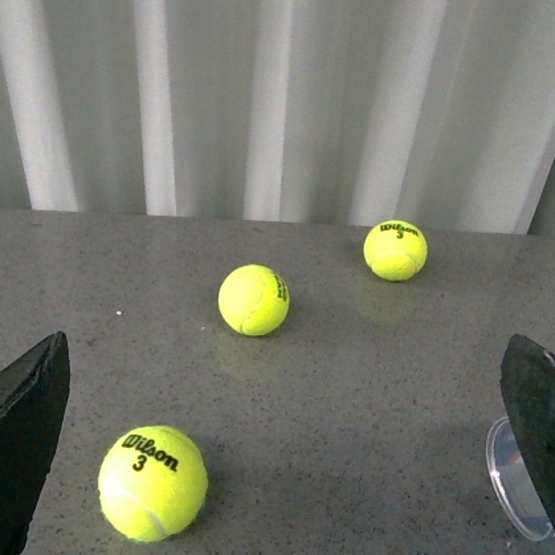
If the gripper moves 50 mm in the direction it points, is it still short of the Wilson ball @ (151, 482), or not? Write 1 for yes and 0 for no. 1
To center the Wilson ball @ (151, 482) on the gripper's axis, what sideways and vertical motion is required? Move 5.7 cm to the left and 20.8 cm down.
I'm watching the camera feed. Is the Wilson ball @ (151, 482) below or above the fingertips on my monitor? The Wilson ball @ (151, 482) appears below the fingertips in the camera image.
